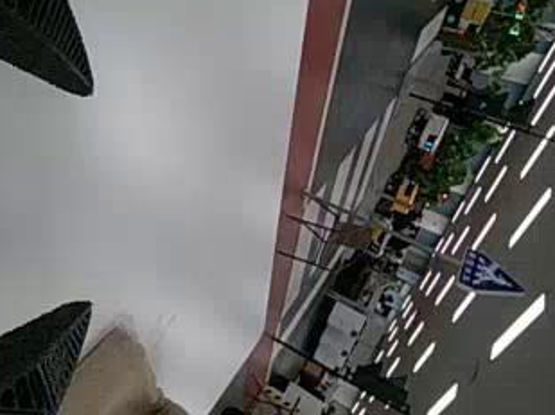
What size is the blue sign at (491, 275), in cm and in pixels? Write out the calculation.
Real size ≈ 44.2 cm
Edge pixels: (460, 267), (517, 282)
Size in the image = √((517 − 460)² + (282 − 267)²) = 59 px
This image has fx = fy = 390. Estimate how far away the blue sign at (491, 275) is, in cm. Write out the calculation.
Depth = focal length × real size ÷ size in the image = 390 × 44.2 ÷ 59 = 292.2 cm
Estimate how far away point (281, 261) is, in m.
4.027
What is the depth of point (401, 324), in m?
8.905
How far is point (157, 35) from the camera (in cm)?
28.8
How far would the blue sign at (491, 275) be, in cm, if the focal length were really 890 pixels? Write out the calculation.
Depth = focal length × real size ÷ size in the image = 890 × 44.2 ÷ 59 = 666.7 cm
